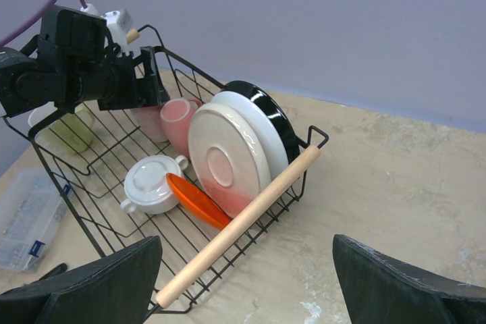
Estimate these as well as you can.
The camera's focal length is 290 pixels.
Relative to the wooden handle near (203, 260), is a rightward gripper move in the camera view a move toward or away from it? Away from.
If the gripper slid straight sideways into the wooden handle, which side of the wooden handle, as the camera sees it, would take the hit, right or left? Right.
